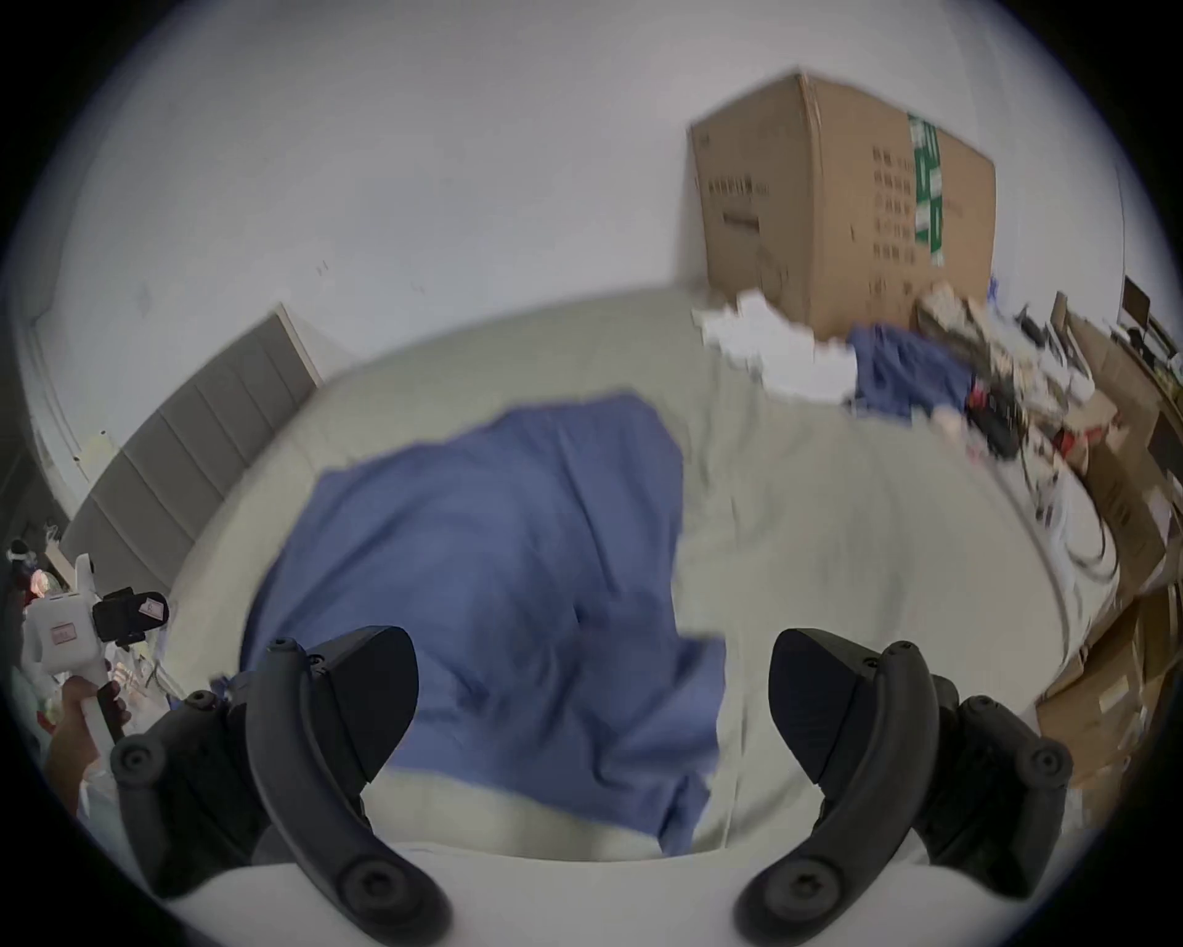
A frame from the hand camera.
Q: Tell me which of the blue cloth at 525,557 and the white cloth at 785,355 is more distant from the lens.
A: the white cloth
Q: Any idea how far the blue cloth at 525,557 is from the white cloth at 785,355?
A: 18.5 inches
